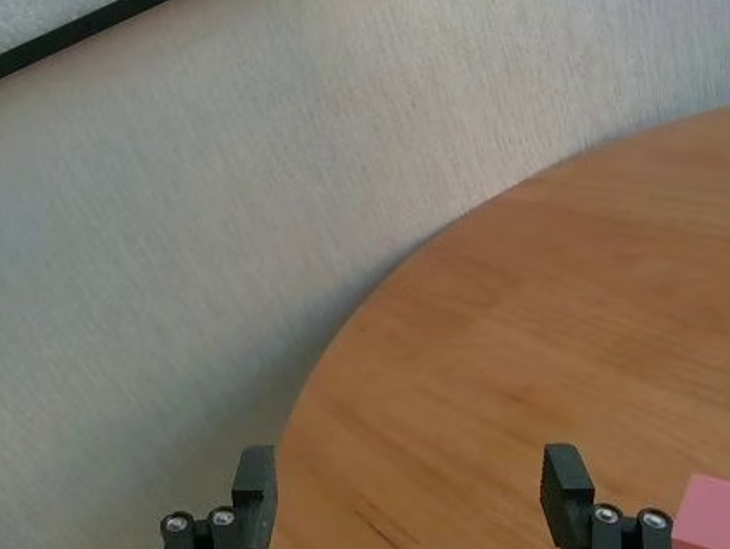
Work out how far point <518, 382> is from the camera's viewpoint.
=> Approximately 37.8 cm.
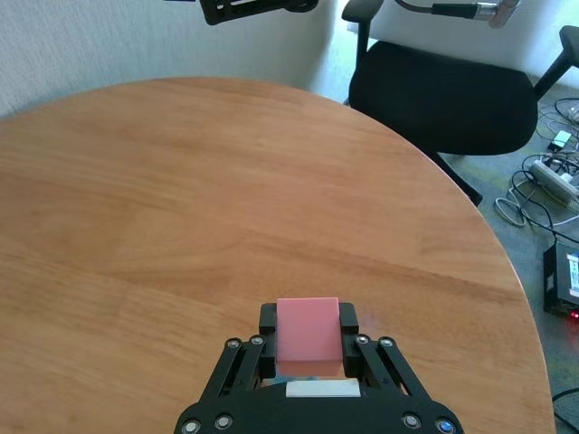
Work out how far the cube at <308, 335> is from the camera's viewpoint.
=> Approximately 16.0 cm.
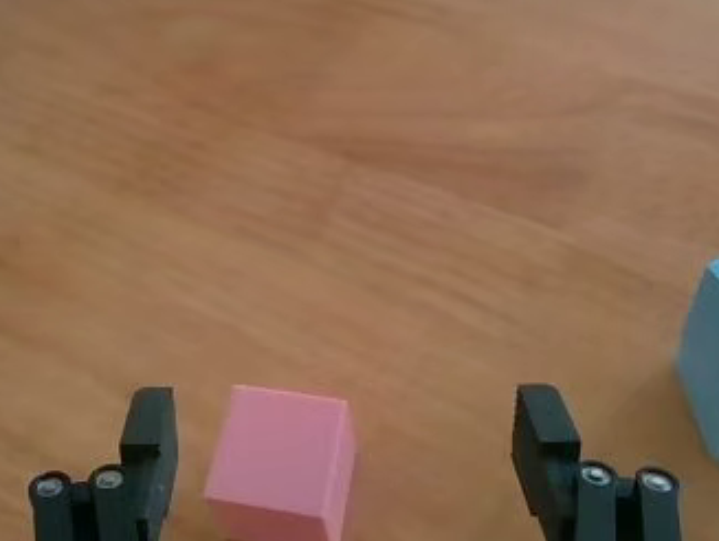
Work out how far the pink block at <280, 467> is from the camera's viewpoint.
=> Approximately 21.2 cm.
